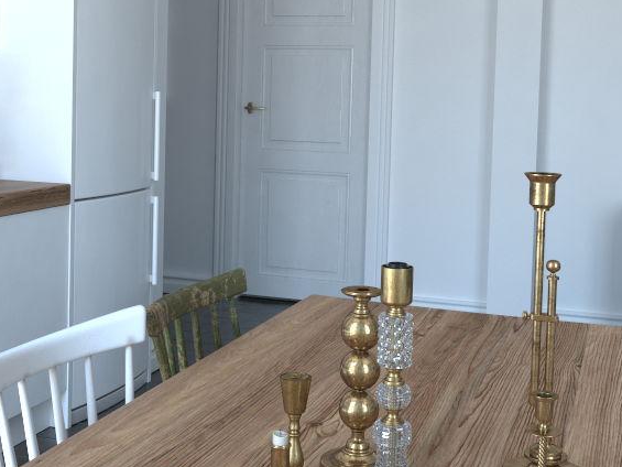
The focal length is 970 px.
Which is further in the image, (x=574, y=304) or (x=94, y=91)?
(x=574, y=304)

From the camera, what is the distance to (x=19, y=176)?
347 cm

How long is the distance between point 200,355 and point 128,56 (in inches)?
75.8

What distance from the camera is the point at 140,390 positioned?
4.00 m

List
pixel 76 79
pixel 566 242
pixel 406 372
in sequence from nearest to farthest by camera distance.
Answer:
pixel 406 372 → pixel 76 79 → pixel 566 242

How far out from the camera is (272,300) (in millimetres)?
5861

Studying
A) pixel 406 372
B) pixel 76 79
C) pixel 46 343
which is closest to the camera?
pixel 46 343

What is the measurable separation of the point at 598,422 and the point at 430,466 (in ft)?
1.14

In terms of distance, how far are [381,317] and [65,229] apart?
2.45m

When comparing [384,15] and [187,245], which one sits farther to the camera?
[187,245]

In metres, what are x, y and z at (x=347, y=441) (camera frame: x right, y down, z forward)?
(0.05, 0.28, 1.34)

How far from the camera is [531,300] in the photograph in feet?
16.5

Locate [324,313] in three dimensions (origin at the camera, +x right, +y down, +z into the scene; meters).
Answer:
(0.03, 0.18, 2.24)

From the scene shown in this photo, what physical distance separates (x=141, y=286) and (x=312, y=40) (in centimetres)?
212

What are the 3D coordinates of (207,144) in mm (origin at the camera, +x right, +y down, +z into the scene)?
(-609, -522, 5682)

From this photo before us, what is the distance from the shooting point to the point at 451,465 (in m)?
1.37

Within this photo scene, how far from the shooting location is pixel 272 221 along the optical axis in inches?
223

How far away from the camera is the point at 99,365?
3670mm

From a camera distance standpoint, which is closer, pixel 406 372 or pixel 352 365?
pixel 352 365

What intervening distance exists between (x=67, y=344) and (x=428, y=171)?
3.86 meters

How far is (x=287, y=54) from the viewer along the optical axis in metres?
5.52

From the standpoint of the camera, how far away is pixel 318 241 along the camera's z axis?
5594 mm

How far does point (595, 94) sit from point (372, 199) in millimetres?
1311
